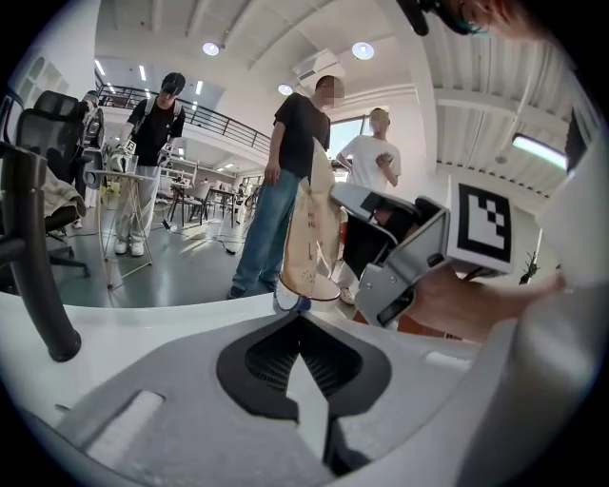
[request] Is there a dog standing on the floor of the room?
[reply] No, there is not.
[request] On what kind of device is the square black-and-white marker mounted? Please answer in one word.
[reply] Gripper
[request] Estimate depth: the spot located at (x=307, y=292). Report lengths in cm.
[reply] 14.6
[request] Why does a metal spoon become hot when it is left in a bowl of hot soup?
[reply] Metal conducts heat well, so heat travels from the soup along the spoon.
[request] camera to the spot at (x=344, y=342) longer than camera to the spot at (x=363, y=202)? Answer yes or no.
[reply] no
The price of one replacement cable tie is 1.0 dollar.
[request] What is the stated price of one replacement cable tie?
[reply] 1.0 dollar
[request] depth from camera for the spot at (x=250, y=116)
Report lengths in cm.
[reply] 421.5
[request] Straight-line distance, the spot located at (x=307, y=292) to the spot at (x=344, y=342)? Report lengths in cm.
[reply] 8.4
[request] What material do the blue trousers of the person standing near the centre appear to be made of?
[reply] Denim
